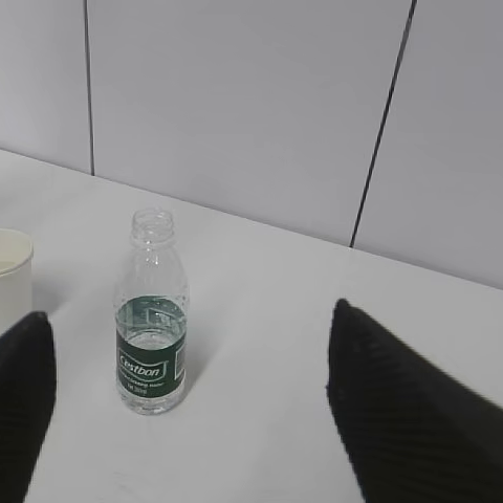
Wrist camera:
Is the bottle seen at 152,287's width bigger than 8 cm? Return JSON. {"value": false}
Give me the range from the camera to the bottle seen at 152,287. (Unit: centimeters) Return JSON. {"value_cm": 37.9}
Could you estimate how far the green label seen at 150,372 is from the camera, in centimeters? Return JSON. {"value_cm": 40.5}
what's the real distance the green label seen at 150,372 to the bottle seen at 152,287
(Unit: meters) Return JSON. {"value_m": 0.074}
